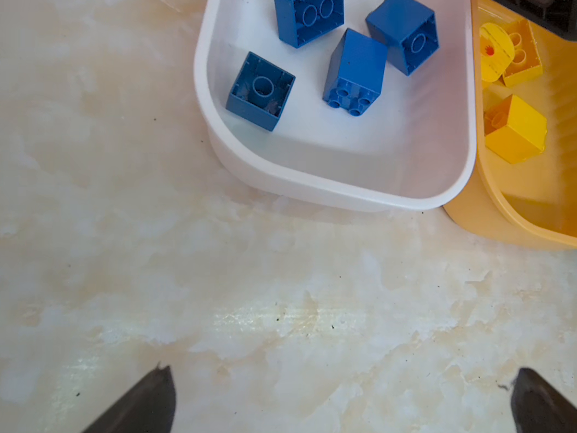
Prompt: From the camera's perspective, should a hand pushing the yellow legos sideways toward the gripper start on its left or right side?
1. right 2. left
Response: 1

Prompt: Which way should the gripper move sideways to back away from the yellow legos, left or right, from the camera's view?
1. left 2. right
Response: 1

